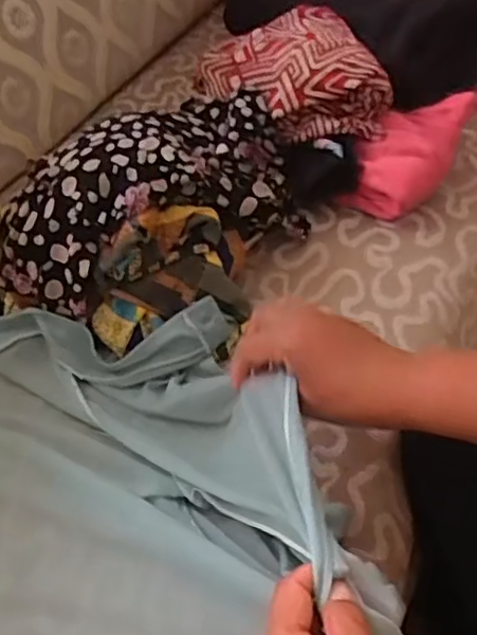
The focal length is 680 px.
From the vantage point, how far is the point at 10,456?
1.752 ft

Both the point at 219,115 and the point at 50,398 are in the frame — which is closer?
the point at 50,398

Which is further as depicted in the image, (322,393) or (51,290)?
(51,290)

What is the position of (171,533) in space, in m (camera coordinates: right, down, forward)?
(-0.046, 0.150, 0.456)

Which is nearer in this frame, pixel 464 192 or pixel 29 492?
pixel 29 492

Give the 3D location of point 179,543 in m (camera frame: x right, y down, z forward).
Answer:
(-0.041, 0.155, 0.451)

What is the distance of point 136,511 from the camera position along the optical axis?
1.561ft

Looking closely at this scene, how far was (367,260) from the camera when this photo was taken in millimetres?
689

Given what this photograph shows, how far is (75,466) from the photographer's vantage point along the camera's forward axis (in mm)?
519

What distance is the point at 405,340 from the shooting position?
622 mm

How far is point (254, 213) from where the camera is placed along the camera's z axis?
0.66 metres

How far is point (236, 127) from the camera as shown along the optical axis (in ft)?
2.28

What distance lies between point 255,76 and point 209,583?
519 millimetres

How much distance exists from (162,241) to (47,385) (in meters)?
0.17

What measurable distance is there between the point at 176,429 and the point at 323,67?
0.39m

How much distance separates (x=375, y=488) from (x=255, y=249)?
0.919ft

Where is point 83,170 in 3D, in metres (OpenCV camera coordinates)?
(-0.136, -0.127, 0.590)

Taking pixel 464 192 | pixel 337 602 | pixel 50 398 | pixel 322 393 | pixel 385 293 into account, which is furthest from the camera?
pixel 464 192

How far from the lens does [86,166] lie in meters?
0.59

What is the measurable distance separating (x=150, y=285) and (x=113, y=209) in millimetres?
76

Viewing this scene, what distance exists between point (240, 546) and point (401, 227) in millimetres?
389

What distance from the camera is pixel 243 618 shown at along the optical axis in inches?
16.14

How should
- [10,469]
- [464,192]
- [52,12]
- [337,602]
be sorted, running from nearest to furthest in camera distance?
1. [337,602]
2. [10,469]
3. [464,192]
4. [52,12]
